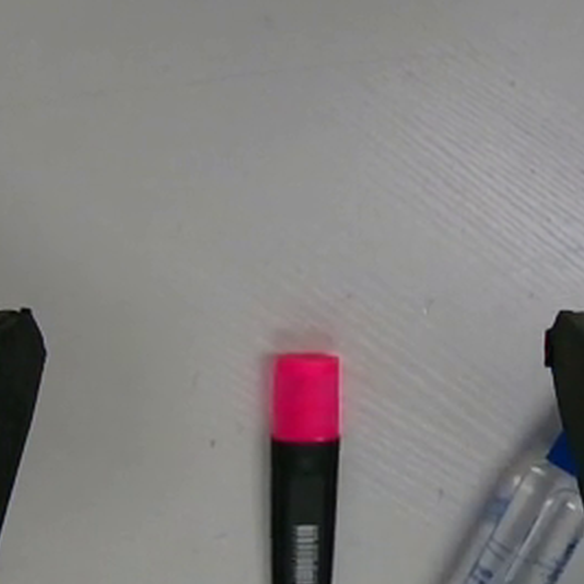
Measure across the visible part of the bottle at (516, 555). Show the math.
True span ~ 3.7 cm
Opposite edges: (475, 533), (557, 578)
Apparent span = sqrt((557 - 475)**2 + (578 - 533)**2) = 94 px
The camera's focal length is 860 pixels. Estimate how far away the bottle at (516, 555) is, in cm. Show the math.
Depth = focal length * true span / apparent span = 860 * 3.7 / 94 = 33.9 cm
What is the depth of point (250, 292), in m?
0.347
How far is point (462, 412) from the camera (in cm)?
36.1
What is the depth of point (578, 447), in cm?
13.8
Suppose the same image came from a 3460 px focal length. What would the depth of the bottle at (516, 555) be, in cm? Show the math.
Depth = focal length * true span / apparent span = 3460 * 3.7 / 94 = 136.2 cm
